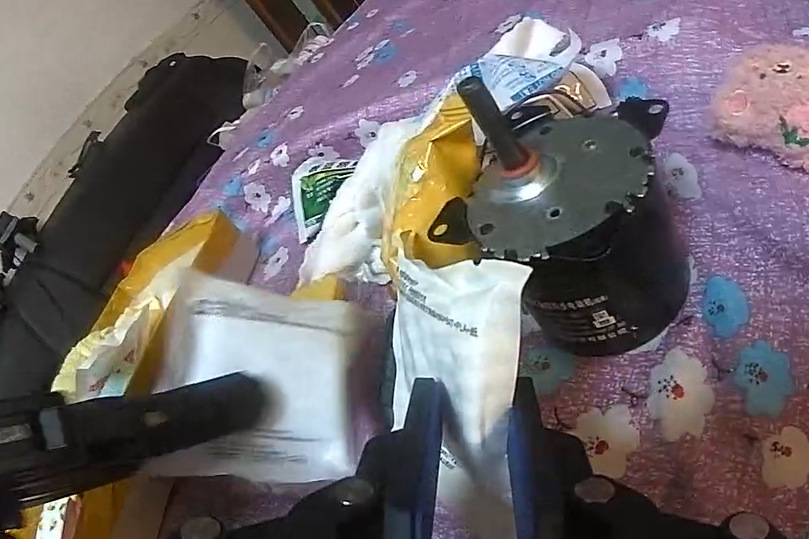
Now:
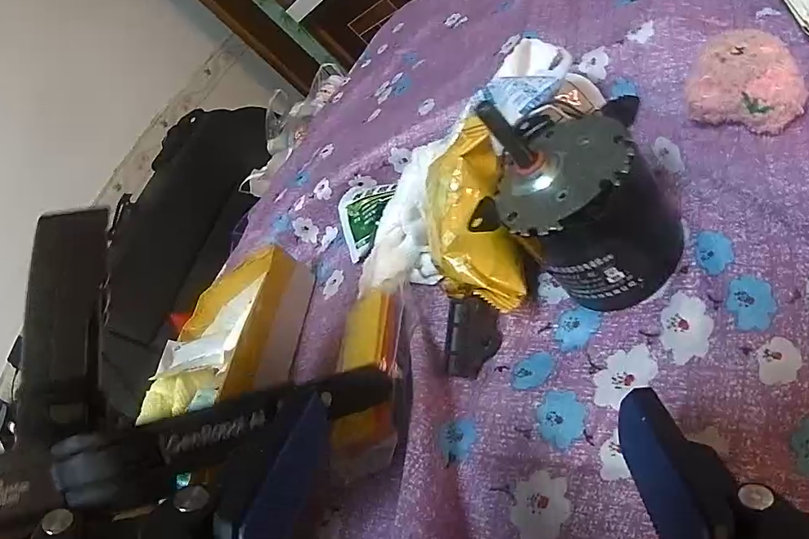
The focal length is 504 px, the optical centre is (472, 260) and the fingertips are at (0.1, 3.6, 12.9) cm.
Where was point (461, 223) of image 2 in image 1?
[420, 225]
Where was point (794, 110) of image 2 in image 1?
out of view
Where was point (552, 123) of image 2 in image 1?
[550, 117]
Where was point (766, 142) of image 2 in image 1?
[798, 180]
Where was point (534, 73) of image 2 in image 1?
[534, 56]
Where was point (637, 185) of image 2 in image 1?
[650, 212]
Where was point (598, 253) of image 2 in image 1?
[589, 291]
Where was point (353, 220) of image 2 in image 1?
[306, 195]
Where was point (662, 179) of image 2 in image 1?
[672, 203]
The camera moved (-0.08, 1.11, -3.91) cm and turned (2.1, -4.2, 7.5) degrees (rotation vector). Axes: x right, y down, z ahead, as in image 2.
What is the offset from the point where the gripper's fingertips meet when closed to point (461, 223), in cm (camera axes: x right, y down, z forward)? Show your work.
Match in image 1: (420, 225)
Lens distortion: small
With the camera's turn undone = (420, 225) rotated by (-2.1, 4.2, -7.5) degrees = (454, 248)
Parallax in y = 248 - 223 = 25 px
Pixels from centre = 248 - 260 = -12 px
Depth = (focal length · move down - pixels from centre · move ahead) / parallax = (504 · 1.11 - (-12) · (-3.91)) / 25 = (559.44 - 46.92) / 25 = 512.52 / 25 = 20.5 cm
Right of the camera = (x - centre x) · depth / focal length = (461 - 472) · 20.5 / 504 = -0.4 cm
Down from the camera = (y - centre y) · depth / focal length = (223 - 260) · 20.5 / 504 = -1.5 cm
From the fingertips = (right, down, depth) - fingertips = (-0.4, -1.5, 20.5) - (0.1, 3.6, 12.9) = (-0.5, -5.1, 7.6) cm
Between the fingers? no
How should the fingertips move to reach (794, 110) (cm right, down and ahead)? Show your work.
Match in image 1: out of view, so can't triangulate
Depth by eye ≈ 17.3 cm
Right of the camera ≈ 13.5 cm
Down from the camera ≈ -6.3 cm
From the fingertips = (right, down, depth) - fingertips = (13.5, -6.3, 17.3) - (0.1, 3.6, 12.9) = (13.4, -9.9, 4.4) cm
Between the fingers? no
